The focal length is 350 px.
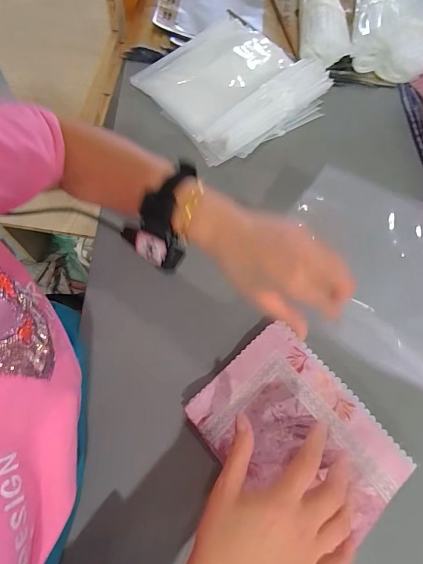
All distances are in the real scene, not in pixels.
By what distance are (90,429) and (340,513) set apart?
0.26m

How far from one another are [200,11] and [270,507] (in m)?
0.80

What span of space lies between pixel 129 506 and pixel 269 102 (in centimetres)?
56.1

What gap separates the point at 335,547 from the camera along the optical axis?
0.33 meters

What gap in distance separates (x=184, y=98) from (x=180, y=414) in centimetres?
48.5

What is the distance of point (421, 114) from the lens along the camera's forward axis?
562 millimetres

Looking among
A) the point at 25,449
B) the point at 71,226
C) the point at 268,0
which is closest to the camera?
the point at 25,449

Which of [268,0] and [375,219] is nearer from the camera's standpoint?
[375,219]

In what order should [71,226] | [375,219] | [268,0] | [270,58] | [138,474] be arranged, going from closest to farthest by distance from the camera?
[375,219], [138,474], [270,58], [268,0], [71,226]

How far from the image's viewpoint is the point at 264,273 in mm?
343

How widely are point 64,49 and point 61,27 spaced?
48 mm

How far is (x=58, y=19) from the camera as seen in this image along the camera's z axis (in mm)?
656

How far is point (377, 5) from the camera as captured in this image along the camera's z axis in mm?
569

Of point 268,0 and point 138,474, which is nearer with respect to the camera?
point 138,474

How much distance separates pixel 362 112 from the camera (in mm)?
666

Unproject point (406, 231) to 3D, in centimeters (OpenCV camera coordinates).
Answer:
(19.7, -5.5, 36.0)

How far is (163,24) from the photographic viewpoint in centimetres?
58.6

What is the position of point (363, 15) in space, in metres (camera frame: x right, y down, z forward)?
(0.271, -0.477, 0.574)

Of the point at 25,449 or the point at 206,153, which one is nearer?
the point at 25,449

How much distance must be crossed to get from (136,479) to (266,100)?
0.54 meters

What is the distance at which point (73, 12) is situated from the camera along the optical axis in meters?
0.64

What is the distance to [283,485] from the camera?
0.32 metres

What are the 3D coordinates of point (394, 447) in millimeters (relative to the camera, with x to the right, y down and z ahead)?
(194, 171, 412)
